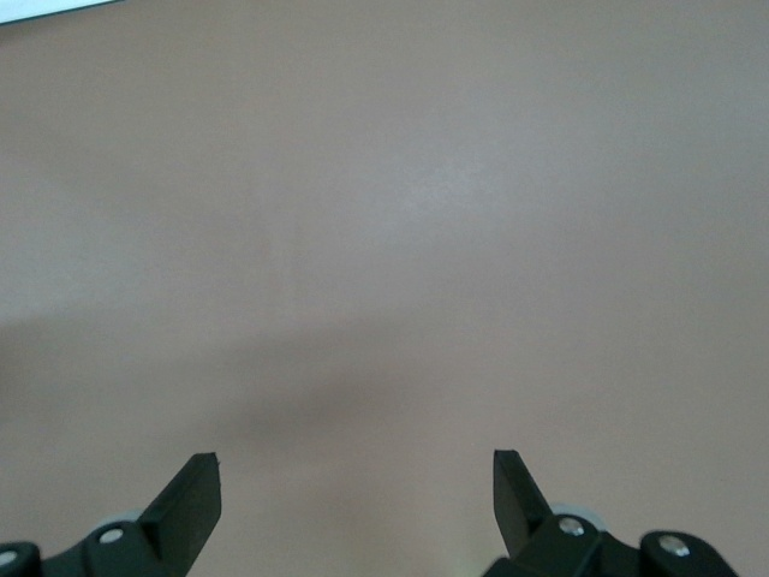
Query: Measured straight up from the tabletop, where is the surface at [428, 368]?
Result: 0.0 cm
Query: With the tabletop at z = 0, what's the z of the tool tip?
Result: 49.1 cm
